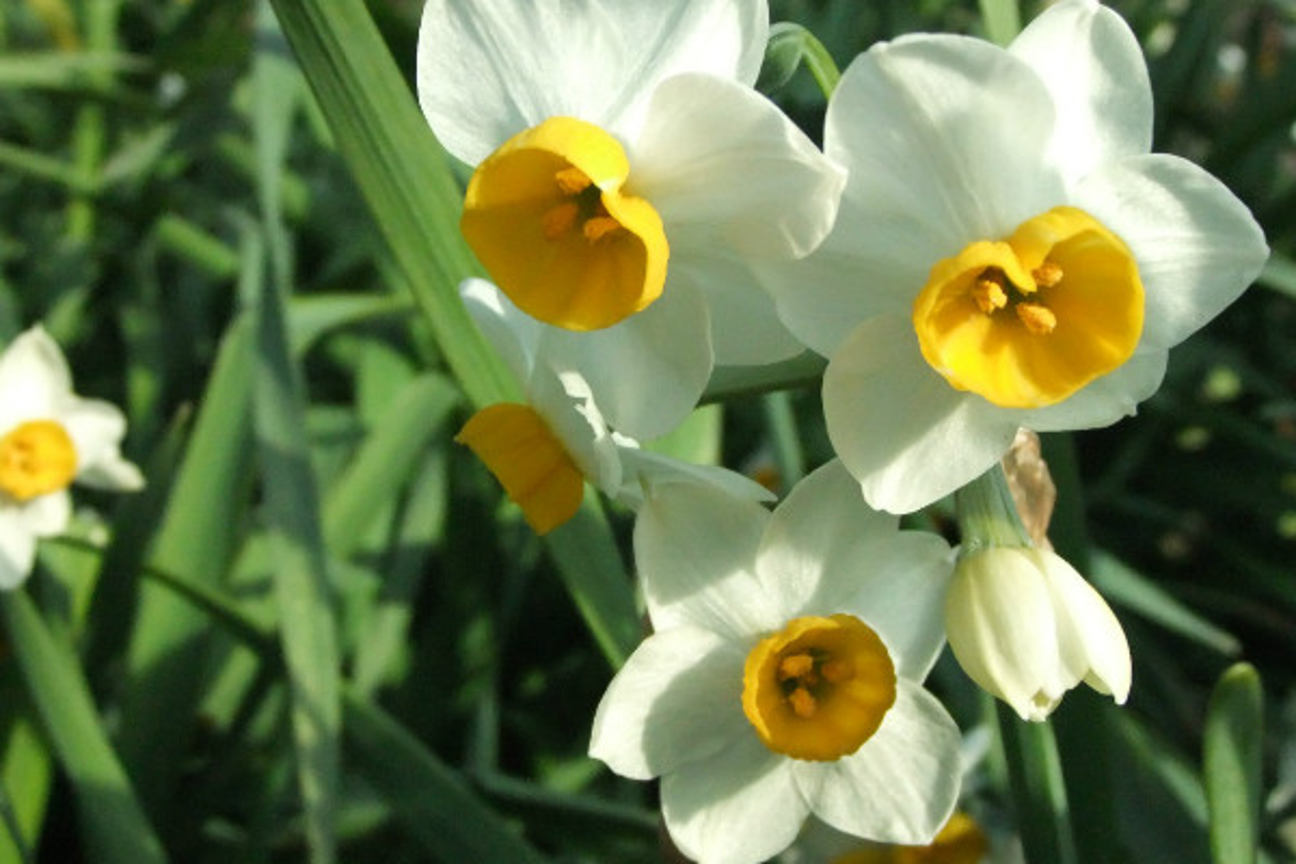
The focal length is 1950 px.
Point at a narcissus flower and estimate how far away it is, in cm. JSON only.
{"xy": [560, 428], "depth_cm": 15.9}
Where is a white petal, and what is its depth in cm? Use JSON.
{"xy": [733, 171], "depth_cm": 14.5}
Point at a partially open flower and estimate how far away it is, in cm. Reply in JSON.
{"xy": [1033, 629], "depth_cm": 15.2}
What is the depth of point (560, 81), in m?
0.15
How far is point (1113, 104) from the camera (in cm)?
14.9
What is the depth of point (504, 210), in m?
0.15
